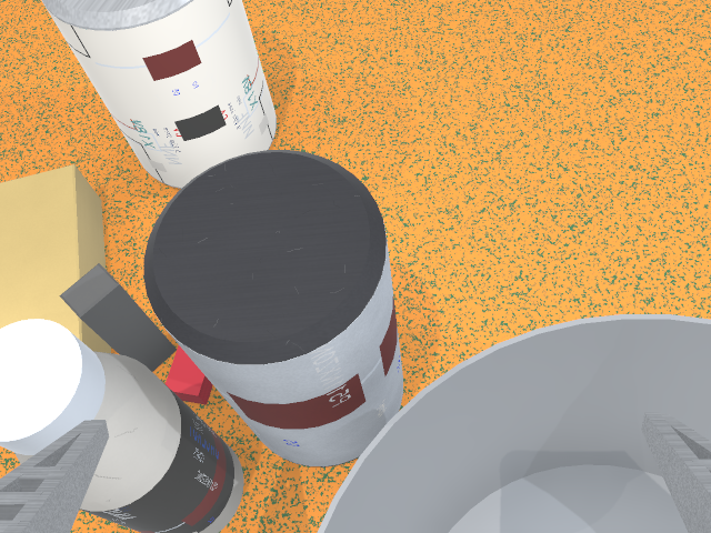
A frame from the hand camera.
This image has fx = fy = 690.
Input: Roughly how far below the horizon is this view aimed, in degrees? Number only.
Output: 61
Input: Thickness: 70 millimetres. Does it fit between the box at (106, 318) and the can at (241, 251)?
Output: no
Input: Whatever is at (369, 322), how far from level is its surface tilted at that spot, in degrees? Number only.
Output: 90
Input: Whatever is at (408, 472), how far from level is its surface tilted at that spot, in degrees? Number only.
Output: 74
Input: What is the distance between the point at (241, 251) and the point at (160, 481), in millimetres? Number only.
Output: 74
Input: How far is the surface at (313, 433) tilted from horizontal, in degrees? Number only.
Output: 90
